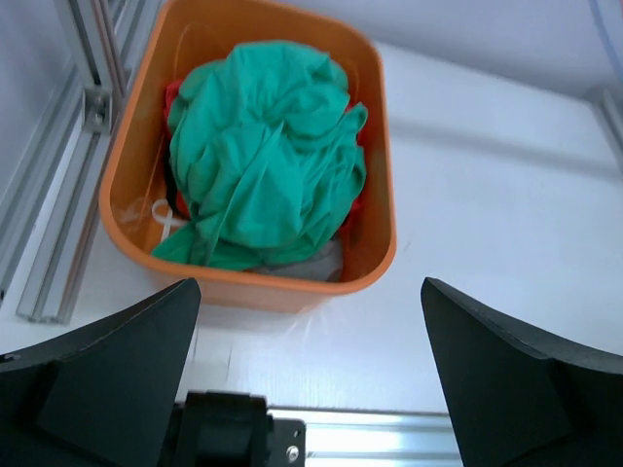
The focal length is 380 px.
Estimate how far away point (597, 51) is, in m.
0.827
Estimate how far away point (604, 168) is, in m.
0.808
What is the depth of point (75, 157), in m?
0.467
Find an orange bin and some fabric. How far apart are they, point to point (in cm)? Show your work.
Orange bin: at (196, 33), depth ≈ 49.6 cm
Fabric: at (269, 167), depth ≈ 37.2 cm
Offset across the image ≈ 22.9 cm
Depth offset = 49.6 - 37.2 = 12.4 cm
Straight-line distance = sqrt(offset across the image^2 + depth offset^2) = sqrt(22.9^2 + 12.4^2) = 26.0 cm
